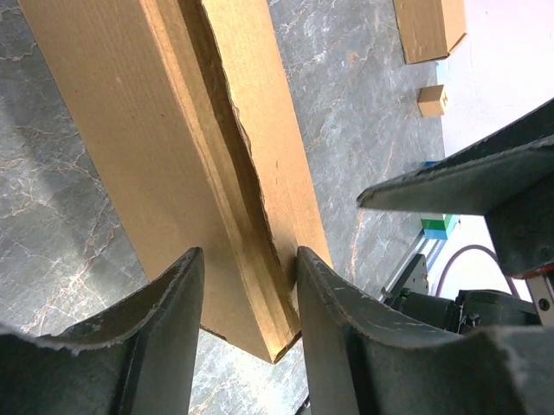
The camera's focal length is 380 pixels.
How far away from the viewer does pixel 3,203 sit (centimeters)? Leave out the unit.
15.3

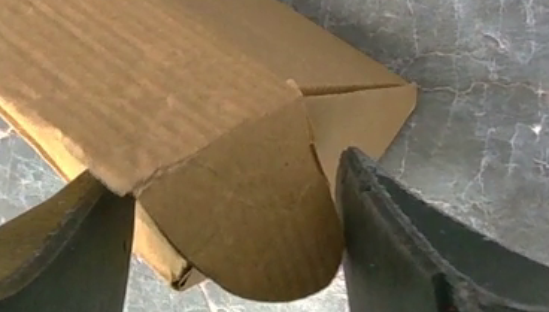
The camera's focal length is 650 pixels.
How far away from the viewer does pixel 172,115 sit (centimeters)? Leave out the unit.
12.2

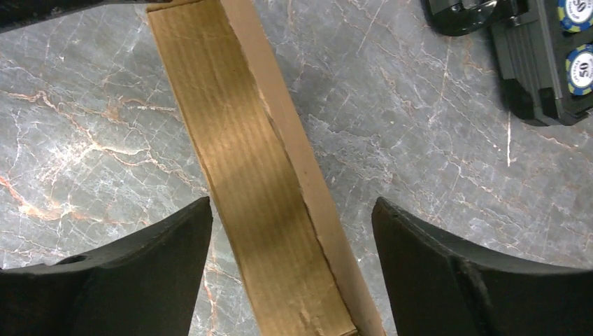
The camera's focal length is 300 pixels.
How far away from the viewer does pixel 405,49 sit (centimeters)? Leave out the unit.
26.4

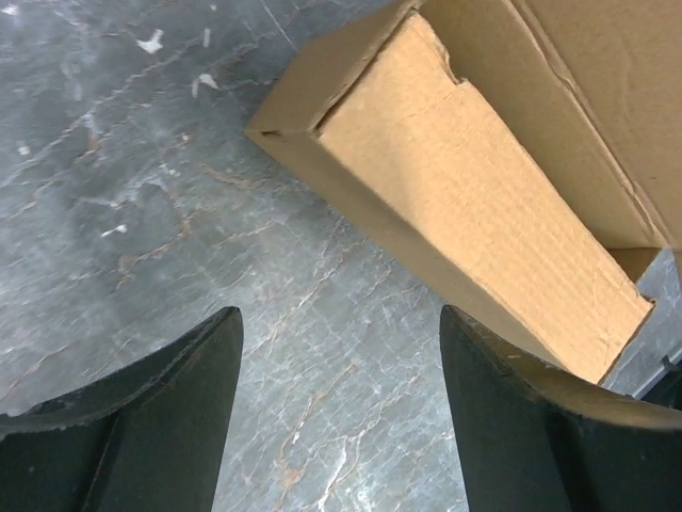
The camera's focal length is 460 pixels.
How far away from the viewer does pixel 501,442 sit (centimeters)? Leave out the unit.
8.8

